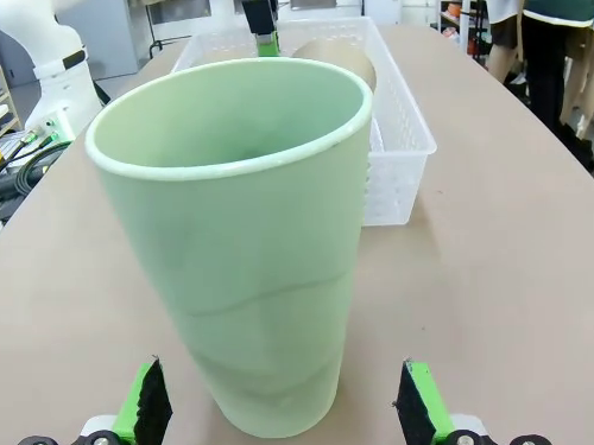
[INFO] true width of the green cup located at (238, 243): 6.7 centimeters.
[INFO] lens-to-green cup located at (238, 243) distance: 10.4 centimeters.
